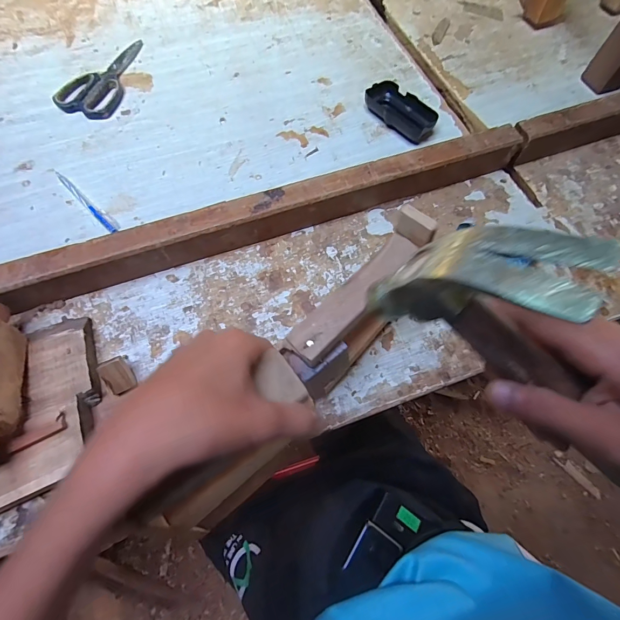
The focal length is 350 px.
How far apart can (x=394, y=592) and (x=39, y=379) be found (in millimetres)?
375

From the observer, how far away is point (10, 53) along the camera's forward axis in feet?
1.881

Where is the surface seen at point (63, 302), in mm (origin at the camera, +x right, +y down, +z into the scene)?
(-277, -9, 393)

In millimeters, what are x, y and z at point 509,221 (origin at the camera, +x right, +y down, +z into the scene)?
(252, -111, 441)

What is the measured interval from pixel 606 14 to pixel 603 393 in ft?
2.762

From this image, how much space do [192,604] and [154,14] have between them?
4.270 ft

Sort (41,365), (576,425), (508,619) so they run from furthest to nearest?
1. (41,365)
2. (508,619)
3. (576,425)

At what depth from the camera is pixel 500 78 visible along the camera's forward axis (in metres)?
0.560

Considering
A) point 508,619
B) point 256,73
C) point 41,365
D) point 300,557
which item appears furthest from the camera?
point 256,73

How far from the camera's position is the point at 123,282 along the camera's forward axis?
407 mm

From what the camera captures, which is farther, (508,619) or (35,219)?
(35,219)

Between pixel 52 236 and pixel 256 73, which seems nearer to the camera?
pixel 52 236

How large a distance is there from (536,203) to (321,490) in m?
0.472

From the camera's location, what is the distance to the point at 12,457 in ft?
1.012

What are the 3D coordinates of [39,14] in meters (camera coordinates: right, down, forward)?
(-0.478, -0.523, 0.618)

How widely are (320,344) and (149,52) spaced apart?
61.8 cm

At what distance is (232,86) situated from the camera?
556mm

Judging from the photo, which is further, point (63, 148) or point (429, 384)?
point (63, 148)

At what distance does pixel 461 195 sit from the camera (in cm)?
46.0

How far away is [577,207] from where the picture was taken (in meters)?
0.451

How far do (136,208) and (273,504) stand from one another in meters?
0.449

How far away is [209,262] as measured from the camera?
1.366ft

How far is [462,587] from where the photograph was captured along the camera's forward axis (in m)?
0.279
